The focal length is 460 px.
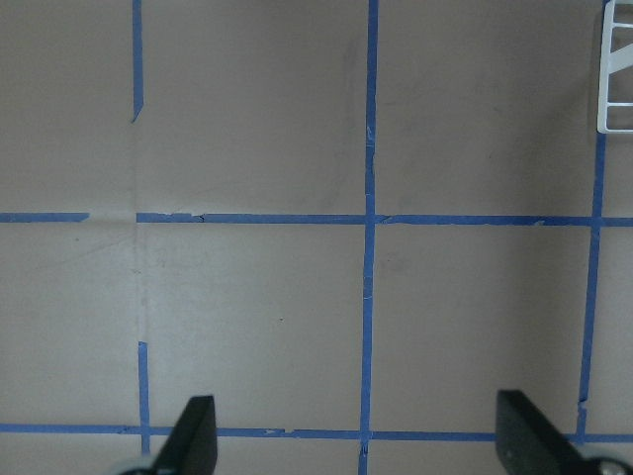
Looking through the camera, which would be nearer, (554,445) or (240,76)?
(554,445)

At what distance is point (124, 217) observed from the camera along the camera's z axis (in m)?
0.492

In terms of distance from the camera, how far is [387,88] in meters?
0.473

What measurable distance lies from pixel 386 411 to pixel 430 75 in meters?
0.361

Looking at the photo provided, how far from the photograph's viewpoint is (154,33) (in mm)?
473

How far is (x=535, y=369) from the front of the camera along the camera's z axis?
1.635 feet

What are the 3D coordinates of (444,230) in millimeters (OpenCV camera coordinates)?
(133, -8, 486)

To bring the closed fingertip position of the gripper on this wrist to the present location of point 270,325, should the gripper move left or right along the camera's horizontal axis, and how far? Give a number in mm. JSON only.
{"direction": "left", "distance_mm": 64}

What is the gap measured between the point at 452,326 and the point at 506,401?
0.373 meters

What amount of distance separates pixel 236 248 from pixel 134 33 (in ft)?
0.808

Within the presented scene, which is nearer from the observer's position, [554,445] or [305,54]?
[554,445]

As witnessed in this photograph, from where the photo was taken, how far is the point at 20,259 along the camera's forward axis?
0.499 meters

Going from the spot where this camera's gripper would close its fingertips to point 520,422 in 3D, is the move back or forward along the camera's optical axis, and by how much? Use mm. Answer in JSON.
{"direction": "back", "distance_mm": 33}

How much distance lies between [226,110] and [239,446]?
1.208 ft

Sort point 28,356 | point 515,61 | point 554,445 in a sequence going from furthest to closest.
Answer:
point 28,356
point 515,61
point 554,445

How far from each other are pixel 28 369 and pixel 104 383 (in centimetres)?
8.7

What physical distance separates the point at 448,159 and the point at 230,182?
229 mm

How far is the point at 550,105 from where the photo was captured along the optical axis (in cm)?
47.1

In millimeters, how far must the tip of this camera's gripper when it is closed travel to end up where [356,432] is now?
385

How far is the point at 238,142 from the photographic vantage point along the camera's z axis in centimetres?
48.2

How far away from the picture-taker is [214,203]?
489mm

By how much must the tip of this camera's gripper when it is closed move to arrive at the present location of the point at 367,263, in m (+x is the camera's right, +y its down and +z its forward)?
(0.040, -0.030, 0.331)

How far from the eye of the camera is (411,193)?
1.585 ft

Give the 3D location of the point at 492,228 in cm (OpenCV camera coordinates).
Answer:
(18.3, -1.0, 48.5)

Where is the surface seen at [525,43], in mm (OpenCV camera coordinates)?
(210, -198, 466)

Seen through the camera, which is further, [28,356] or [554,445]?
[28,356]

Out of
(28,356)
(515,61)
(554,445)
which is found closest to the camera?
(554,445)
